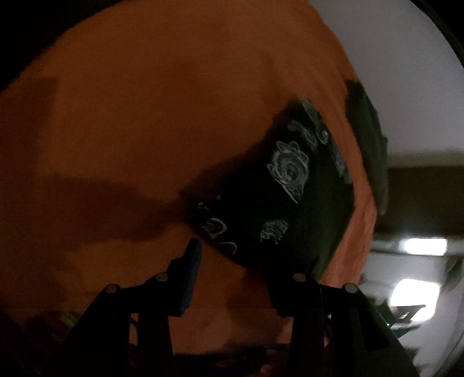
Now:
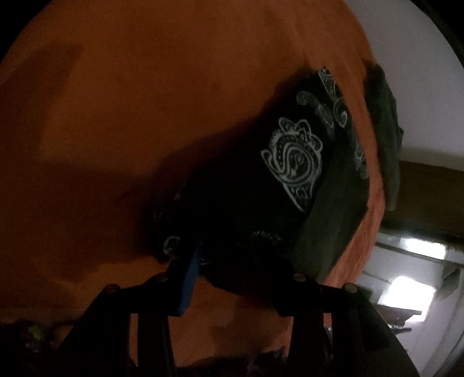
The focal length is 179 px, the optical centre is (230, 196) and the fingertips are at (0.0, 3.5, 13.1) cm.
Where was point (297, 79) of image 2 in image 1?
[287, 111]
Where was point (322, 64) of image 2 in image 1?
[307, 93]
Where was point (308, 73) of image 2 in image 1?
[296, 104]
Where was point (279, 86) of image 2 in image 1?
[275, 119]
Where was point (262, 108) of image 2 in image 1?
[264, 135]
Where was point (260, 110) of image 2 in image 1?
[263, 136]
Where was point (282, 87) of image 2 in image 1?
[278, 120]
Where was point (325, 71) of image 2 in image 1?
[308, 101]
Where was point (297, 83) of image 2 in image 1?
[287, 114]
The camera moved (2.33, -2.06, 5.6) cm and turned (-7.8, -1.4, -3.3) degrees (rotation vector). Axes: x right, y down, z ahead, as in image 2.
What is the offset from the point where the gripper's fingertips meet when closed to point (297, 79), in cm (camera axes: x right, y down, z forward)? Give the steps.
Match in image 1: (287, 111)
Lens distortion: too large to triangulate
Depth ≈ 15.7 cm
Right of the camera ≈ 7.4 cm
Down from the camera ≈ -12.8 cm
Offset = (right, down, depth) - fingertips = (7.4, -12.8, 15.7) - (0.0, 3.5, 13.1) = (7.4, -16.3, 2.6) cm
If I closed now, would that point be between the fingertips? no
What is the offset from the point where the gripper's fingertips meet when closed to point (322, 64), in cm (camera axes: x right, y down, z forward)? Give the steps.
Match in image 1: (307, 93)
Lens distortion: too large to triangulate
Depth ≈ 18.2 cm
Right of the camera ≈ 13.5 cm
Down from the camera ≈ -19.3 cm
Offset = (right, down, depth) - fingertips = (13.5, -19.3, 18.2) - (0.0, 3.5, 13.1) = (13.5, -22.8, 5.1) cm
If I closed now, would that point be between the fingertips? no
